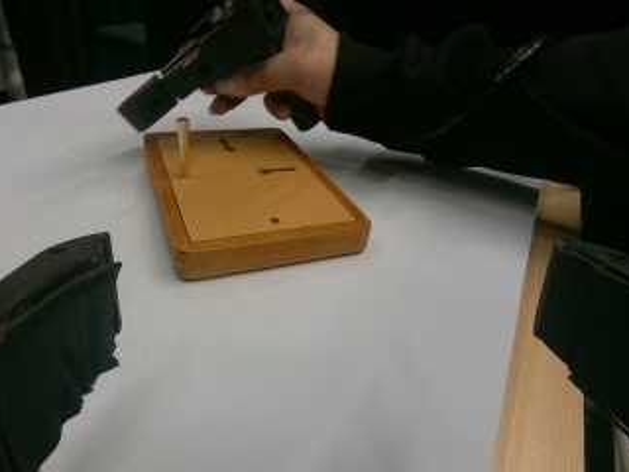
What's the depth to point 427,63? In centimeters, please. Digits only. 31.4
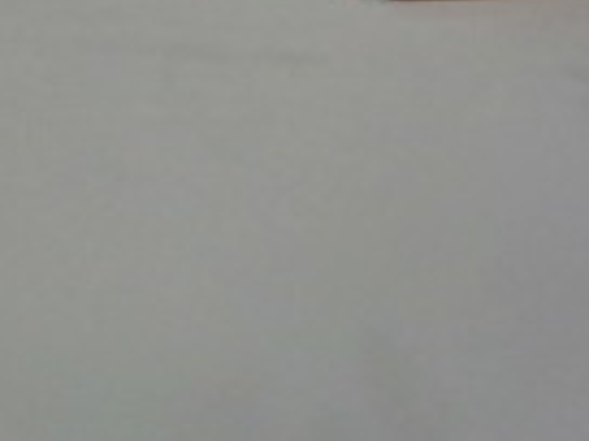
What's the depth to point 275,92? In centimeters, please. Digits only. 29.6
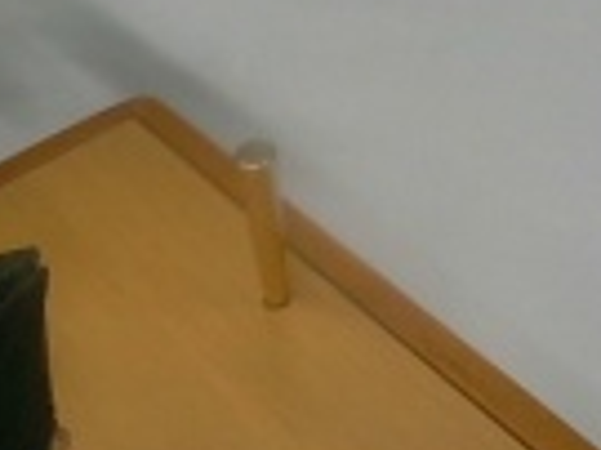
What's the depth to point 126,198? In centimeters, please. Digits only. 23.6
